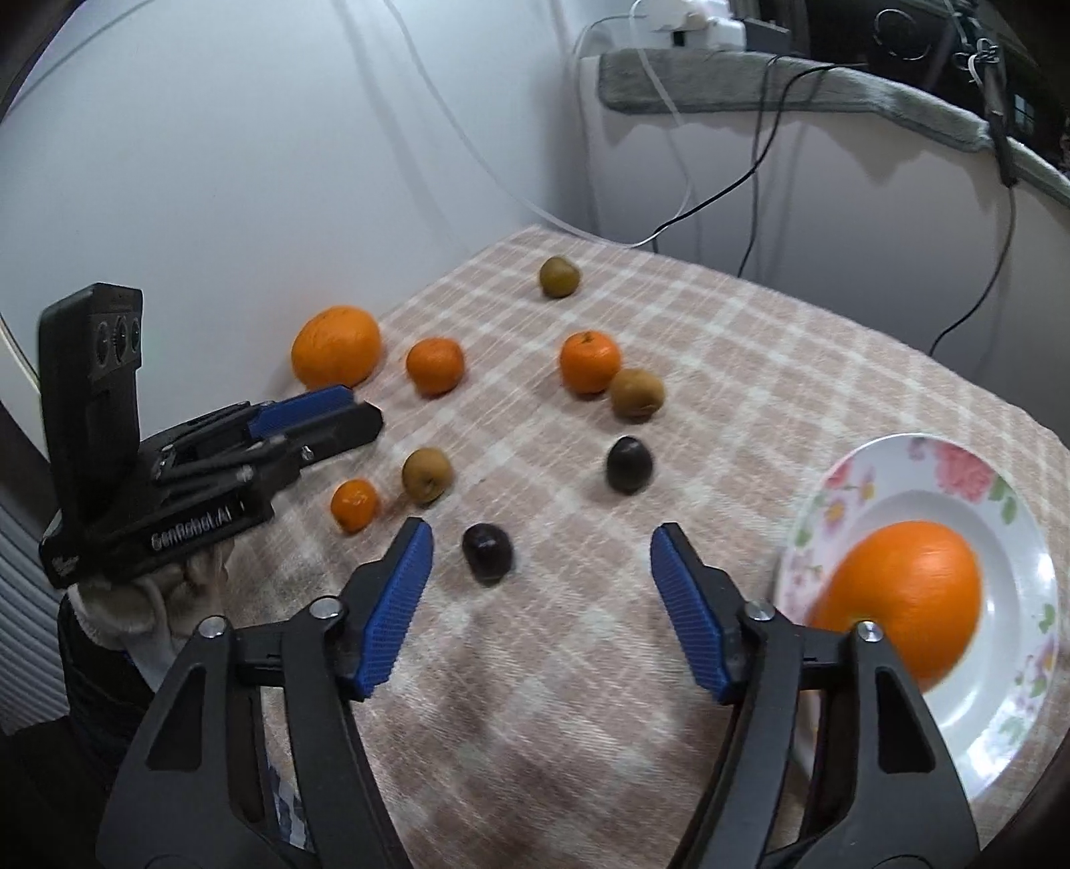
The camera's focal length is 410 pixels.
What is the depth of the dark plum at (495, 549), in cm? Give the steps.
Physical span ~ 2.1 cm
Endpoints: (467, 562), (511, 542)
Apparent span = sqrt((511 - 467)**2 + (562 - 542)**2) = 48 px
Distance = focal length * physical span / apparent span = 410 * 2.1 / 48 = 17.9 cm
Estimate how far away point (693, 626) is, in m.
0.079
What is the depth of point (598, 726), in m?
0.122
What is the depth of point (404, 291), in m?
0.373
